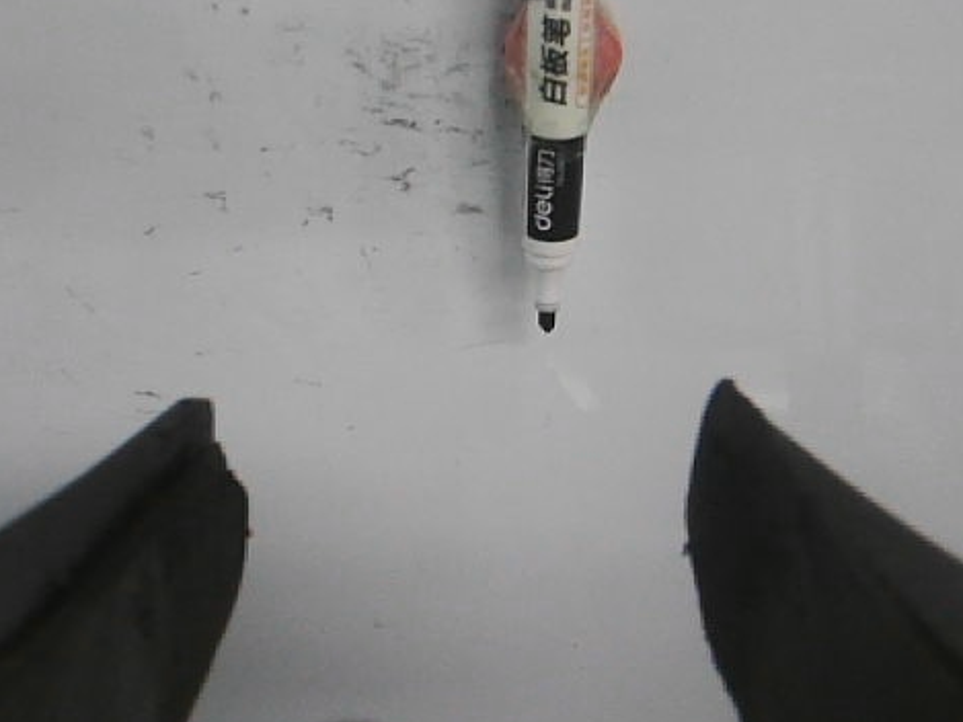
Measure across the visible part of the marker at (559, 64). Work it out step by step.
Real size ≈ 2.7 cm
Edges: (506, 64), (619, 64)
Size in pixels = 619 - 506 = 113 px
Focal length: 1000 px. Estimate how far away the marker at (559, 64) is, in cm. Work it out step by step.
Distance from the camera = focal length * real size / size in pixels = 1000 * 2.7 / 113 = 23.9 cm
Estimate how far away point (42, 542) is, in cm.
8.2
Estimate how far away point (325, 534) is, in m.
0.32
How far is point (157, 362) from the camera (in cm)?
29.3
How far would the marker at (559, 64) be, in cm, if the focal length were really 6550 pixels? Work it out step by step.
Distance from the camera = focal length * real size / size in pixels = 6550 * 2.7 / 113 = 156.5 cm
